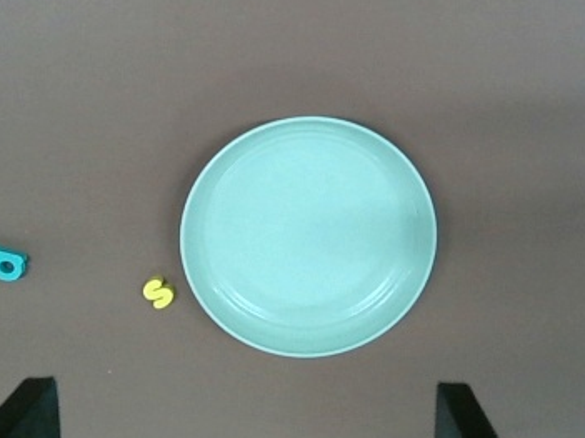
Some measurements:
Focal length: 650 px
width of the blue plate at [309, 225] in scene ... 19.8 cm
